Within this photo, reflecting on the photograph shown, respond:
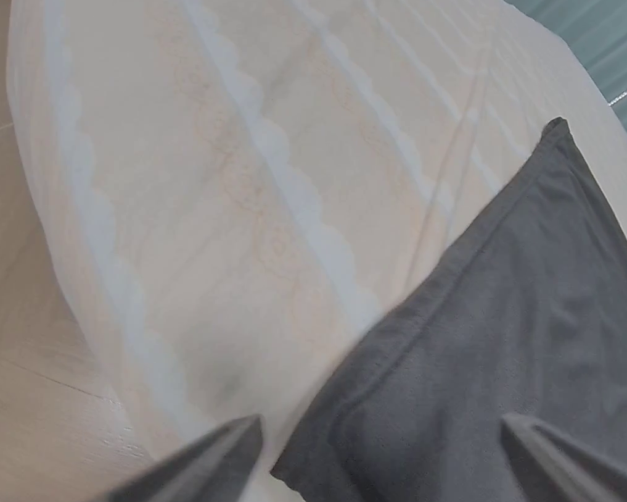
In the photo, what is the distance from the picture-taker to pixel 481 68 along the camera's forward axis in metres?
0.275

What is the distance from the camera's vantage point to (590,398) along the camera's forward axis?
14.2cm

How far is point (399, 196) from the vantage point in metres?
0.155

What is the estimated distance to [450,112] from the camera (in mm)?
208

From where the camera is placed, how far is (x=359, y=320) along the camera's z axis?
0.400 feet

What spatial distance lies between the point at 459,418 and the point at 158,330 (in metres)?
0.118

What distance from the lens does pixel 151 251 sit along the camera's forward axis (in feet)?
0.356

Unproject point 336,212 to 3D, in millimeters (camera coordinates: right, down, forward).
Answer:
(9, -16, 136)

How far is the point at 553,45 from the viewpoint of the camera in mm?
638

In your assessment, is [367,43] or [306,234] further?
[367,43]

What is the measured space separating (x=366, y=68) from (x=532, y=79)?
1.113 ft

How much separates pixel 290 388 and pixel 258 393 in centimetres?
1.1

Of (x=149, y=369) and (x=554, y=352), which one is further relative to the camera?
(x=554, y=352)

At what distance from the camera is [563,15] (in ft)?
3.223

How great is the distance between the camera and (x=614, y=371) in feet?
0.524

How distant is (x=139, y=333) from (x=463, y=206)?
0.171 metres

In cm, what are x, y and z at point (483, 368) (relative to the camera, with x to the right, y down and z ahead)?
(7.4, 5.3, 12.3)

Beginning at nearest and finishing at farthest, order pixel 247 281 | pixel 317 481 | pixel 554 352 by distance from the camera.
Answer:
pixel 317 481
pixel 247 281
pixel 554 352

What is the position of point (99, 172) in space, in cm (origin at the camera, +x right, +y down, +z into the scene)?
(-8.2, -3.0, 11.2)

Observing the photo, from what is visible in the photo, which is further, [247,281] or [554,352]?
[554,352]

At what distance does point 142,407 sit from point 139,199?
0.073 m

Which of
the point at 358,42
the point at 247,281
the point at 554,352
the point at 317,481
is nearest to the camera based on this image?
the point at 317,481

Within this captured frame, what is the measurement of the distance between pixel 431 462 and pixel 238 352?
3.22 inches
